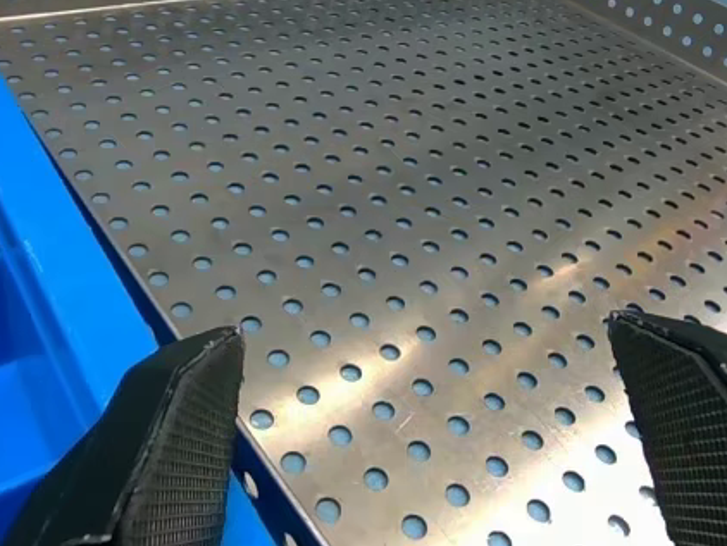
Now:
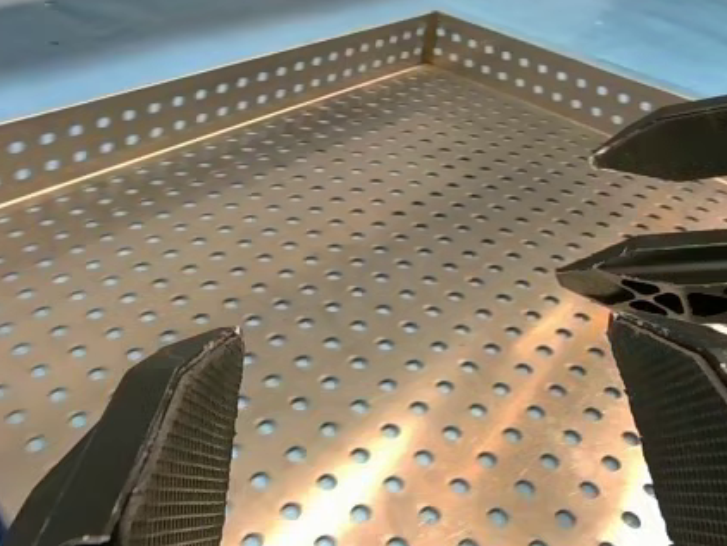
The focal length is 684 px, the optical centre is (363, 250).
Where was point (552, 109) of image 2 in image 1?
[625, 26]
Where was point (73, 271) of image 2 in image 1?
[143, 74]
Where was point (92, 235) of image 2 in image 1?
[164, 48]
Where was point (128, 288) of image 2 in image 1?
[194, 96]
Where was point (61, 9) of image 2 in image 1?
out of view
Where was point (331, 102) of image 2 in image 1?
out of view
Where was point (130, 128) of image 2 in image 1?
out of view
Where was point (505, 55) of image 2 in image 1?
out of view
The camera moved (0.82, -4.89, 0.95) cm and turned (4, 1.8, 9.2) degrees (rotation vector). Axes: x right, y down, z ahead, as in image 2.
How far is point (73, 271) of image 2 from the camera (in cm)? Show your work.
In image 1: (143, 74)
Lens distortion: small
With the camera's turn undone = (143, 74) rotated by (-4, -1.8, -9.2) degrees = (101, 161)
Disparity in y = 161 − 271 = -110 px
Pixels from centre = 161 − 250 = -89 px
Depth = (focal length × move down − pixels from centre × move ahead) / disparity = (684 × (-4.89) − (-89) × 0.95) / (-110) = (-3344.76 − (-84.55)) / (-110) = -3260.21 / (-110) = 29.6 cm
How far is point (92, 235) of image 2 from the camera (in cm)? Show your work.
In image 1: (164, 48)
Lens distortion: small
With the camera's turn undone = (164, 48) rotated by (-4, -1.8, -9.2) degrees = (118, 133)
Disparity in y = 133 − 235 = -102 px
Pixels from centre = 133 − 250 = -117 px
Depth = (focal length × move down − pixels from centre × move ahead) / disparity = (684 × (-4.89) − (-117) × 0.95) / (-102) = (-3344.76 − (-111.15)) / (-102) = -3233.61 / (-102) = 31.7 cm
